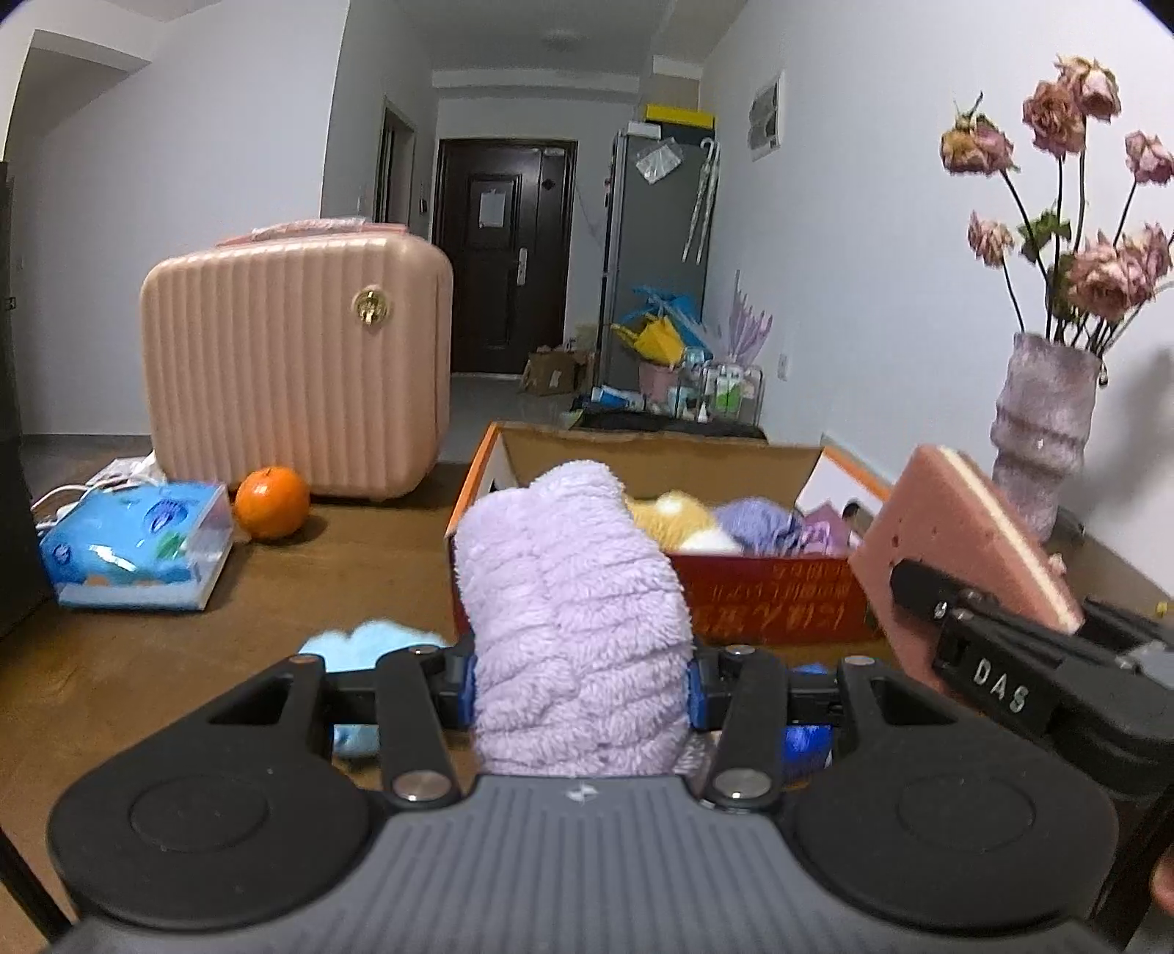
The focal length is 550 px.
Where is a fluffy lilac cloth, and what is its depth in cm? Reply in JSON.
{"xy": [572, 601], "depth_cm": 11.2}
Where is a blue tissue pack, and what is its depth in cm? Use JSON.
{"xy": [136, 548], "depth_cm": 26.8}
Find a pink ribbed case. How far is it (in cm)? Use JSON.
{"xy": [295, 346], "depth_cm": 40.1}
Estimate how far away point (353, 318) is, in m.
0.40
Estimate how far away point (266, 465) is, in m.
0.44
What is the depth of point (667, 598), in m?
0.12
